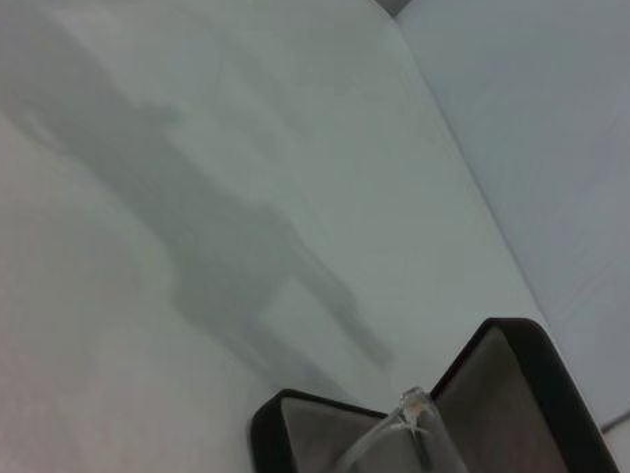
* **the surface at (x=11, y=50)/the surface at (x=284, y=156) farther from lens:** the surface at (x=284, y=156)
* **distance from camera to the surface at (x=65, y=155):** 286 millimetres
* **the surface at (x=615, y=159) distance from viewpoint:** 511 millimetres
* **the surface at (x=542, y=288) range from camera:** 526 millimetres
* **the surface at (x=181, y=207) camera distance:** 316 millimetres
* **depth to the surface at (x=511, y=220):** 558 millimetres
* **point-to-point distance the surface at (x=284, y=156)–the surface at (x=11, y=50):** 144 millimetres
